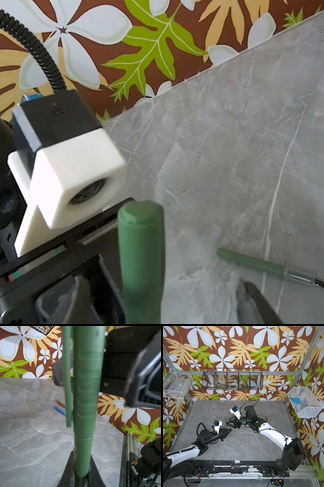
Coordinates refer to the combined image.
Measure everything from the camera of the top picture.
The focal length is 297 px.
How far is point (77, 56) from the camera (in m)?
0.612
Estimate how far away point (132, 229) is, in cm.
7.6
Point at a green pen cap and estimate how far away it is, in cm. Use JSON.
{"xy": [141, 233], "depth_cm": 7.6}
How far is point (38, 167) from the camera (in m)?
0.115
